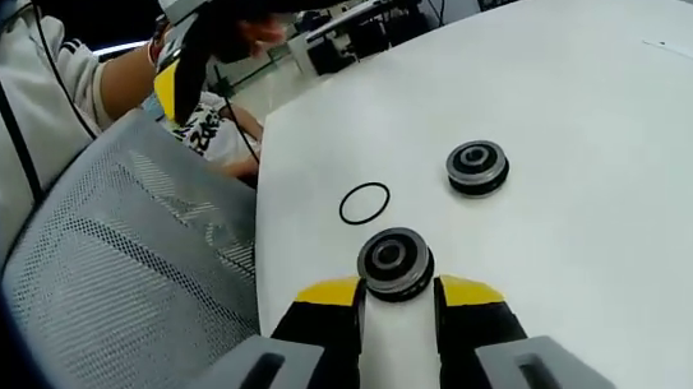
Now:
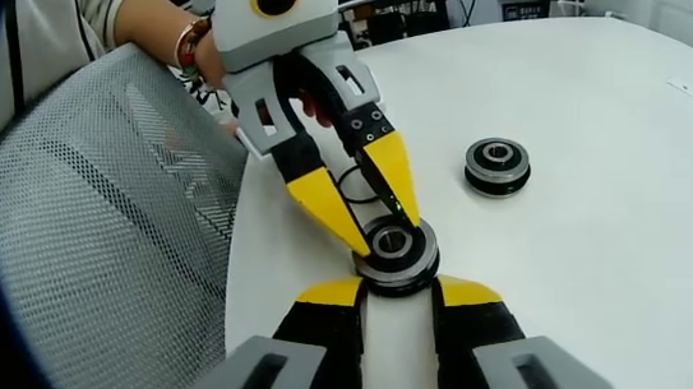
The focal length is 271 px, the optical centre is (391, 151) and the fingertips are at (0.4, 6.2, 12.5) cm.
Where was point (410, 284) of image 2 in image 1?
[407, 289]
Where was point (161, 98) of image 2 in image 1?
[165, 158]
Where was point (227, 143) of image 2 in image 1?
[235, 185]
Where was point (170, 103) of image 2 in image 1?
[174, 160]
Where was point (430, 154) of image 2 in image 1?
[415, 167]
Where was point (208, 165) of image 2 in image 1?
[221, 209]
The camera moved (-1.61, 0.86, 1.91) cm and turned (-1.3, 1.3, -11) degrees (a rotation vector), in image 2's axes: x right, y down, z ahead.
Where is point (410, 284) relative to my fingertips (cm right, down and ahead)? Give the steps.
Same point in image 1: (407, 289)
Lens distortion: too large to triangulate
Depth by eye: about 11.1 cm
Right of the camera: about 0.8 cm
Down from the camera: about 6.0 cm
Offset = (right, down, depth) - fingertips = (0.8, 6.0, 11.1) - (0.4, 6.2, 12.5) = (0.4, -0.2, -1.4) cm
Is that point where the fingertips would close? yes
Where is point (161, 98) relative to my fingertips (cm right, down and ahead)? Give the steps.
Same point in image 1: (165, 158)
Lens distortion: too large to triangulate
Depth by eye: about 18.7 cm
Right of the camera: about -22.3 cm
Down from the camera: about -5.1 cm
Offset = (right, down, depth) - fingertips = (-22.3, -5.1, 18.7) - (0.4, 6.2, 12.5) = (-22.7, -11.3, 6.2) cm
Is that point where the fingertips would close? no
